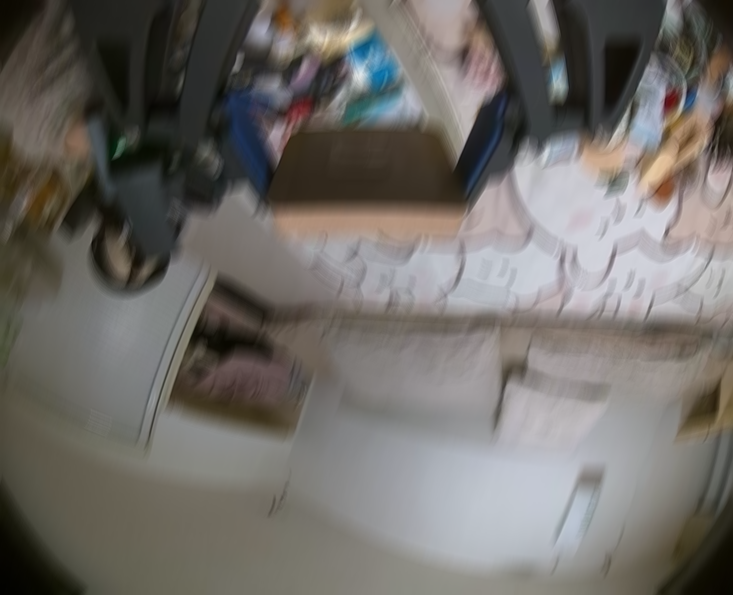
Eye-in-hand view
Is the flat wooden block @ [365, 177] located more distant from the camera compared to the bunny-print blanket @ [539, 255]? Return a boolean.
false
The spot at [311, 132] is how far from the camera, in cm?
I'd estimate 12cm.
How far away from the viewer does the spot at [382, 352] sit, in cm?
The depth is 99cm.
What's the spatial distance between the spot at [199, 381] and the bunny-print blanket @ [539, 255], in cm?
Straight line: 133cm.
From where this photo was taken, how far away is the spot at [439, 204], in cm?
10cm, roughly.
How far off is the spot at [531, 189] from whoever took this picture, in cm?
The depth is 36cm.
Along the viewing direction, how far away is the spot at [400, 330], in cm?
Roughly 95cm.
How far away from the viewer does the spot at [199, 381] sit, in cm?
Looks like 104cm.
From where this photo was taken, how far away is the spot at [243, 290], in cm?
118cm or so.
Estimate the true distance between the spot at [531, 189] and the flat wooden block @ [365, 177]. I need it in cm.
Close to 37cm.
